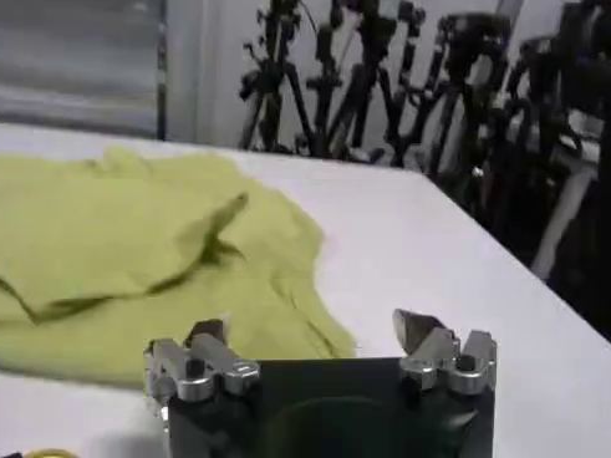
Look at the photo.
Q1. Ranking the point at (291, 75) and the point at (198, 242) by distance from the camera, which comes out farther?
A1. Looking at the point at (291, 75) and the point at (198, 242), the one further back is the point at (291, 75).

Q2. How far does the point at (98, 398) lie from the point of view of this shot?
A2. The point at (98, 398) lies at roughly 18.9 centimeters from the camera.

Q3. How far away does the point at (504, 215) sit from the point where this was shot?
A3. Relative to the camera, the point at (504, 215) sits at a depth of 127.6 centimeters.

Q4. Now determine: the point at (322, 310) or the point at (270, 223), which is farther from the camera?
A4. Checking the point at (322, 310) against the point at (270, 223), the farther from the camera turns out to be the point at (270, 223).

Q5. the depth at the point at (554, 327)?
A5. The estimated depth of the point at (554, 327) from the camera is 29.9 centimeters.

Q6. Distance of the point at (554, 327) relative to the point at (270, 223)?
A6. The vector from the point at (270, 223) to the point at (554, 327) has a length of 23.9 centimeters.

